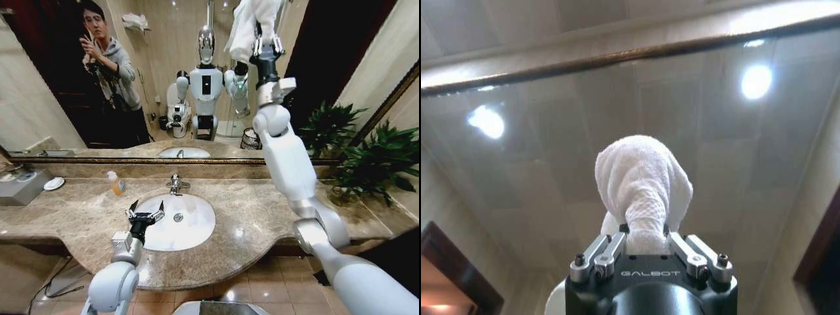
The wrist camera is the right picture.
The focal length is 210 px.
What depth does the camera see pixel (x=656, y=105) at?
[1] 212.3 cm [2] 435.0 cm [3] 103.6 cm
3
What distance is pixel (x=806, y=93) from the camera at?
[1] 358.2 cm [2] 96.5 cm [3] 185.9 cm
2
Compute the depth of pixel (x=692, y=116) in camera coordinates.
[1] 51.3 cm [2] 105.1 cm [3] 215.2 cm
2
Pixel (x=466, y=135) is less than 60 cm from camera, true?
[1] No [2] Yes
1
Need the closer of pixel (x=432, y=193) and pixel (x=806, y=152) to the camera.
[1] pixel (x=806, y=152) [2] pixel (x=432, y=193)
1
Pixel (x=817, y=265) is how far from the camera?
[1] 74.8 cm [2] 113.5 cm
2
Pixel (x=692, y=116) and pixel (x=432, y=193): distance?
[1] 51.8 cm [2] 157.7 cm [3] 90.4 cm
2
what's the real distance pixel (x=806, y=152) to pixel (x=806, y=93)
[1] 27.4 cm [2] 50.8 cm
1
